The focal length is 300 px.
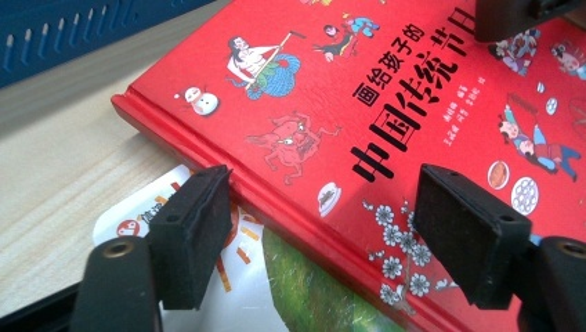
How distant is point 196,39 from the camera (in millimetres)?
114

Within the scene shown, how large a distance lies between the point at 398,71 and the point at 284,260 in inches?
3.50

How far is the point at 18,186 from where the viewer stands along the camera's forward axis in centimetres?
10.7

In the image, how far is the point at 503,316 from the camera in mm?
88

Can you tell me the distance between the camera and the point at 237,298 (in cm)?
10.0

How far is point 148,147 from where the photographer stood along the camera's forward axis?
0.417 feet

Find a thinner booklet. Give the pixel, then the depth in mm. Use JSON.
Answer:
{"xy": [228, 277], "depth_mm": 100}

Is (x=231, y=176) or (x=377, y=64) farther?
(x=377, y=64)

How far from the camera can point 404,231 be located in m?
0.094

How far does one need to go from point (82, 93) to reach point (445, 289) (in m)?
0.161

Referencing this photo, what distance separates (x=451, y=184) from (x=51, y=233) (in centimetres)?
12.8

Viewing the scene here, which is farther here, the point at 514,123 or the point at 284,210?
the point at 514,123

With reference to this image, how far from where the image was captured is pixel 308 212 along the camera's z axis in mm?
92

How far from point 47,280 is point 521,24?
0.685 ft

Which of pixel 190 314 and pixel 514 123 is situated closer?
pixel 190 314

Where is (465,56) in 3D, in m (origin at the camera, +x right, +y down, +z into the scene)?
(0.079, -0.051, 0.138)

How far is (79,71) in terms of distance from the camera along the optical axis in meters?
0.138

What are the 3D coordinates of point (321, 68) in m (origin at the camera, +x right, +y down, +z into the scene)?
(0.011, -0.038, 0.117)
